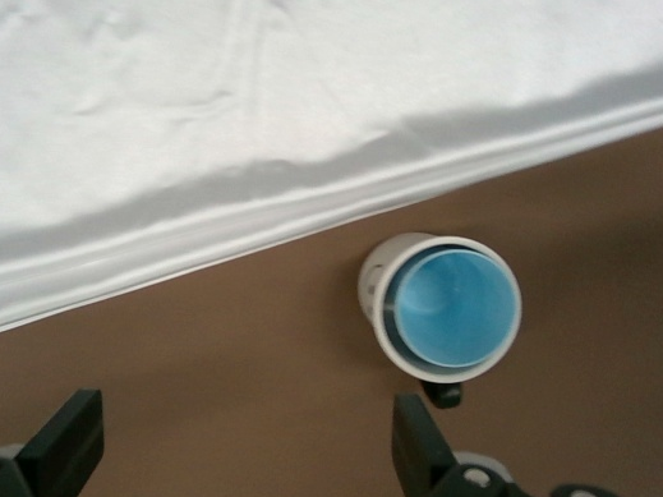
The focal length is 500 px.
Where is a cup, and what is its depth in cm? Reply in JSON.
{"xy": [438, 297], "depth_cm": 38.6}
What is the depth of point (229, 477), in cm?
41.0
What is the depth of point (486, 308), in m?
0.343
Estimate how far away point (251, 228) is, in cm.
38.6
